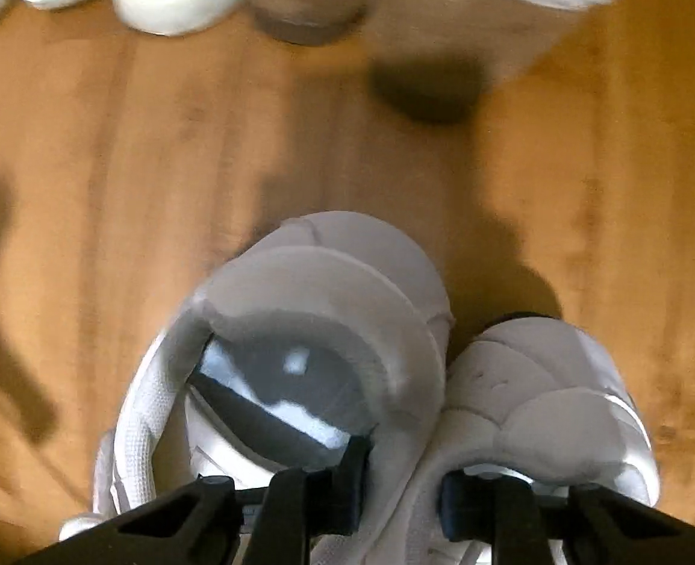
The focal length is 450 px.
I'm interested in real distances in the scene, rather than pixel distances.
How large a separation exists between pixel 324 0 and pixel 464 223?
12.9 centimetres

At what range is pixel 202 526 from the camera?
66mm

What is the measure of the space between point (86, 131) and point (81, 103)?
0.064 feet

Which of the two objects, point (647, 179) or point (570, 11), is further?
point (647, 179)

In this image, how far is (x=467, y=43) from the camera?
0.512 ft

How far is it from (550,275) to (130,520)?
223 millimetres

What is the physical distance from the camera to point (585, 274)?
0.227m

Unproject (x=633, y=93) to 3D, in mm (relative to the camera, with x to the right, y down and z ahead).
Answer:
(175, -129, 227)

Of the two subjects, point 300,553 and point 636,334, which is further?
point 636,334

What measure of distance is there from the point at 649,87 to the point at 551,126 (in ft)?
0.304

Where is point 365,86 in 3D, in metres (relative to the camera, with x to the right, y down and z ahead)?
(0.007, -0.102, 0.216)

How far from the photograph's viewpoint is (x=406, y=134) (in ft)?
0.716

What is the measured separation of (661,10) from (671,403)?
11.47 inches

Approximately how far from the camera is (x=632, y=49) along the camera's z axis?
0.226m

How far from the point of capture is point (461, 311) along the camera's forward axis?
0.726 ft

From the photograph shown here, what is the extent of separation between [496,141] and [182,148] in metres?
0.161

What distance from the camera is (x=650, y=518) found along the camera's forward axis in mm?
59

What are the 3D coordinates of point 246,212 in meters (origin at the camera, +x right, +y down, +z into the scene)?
(-0.049, -0.035, 0.214)

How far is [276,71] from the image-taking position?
8.39 inches

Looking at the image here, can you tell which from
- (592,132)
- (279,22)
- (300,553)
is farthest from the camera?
(592,132)

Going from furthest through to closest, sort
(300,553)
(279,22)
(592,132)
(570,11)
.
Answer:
(592,132) → (279,22) → (570,11) → (300,553)

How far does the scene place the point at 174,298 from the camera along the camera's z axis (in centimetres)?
21.2
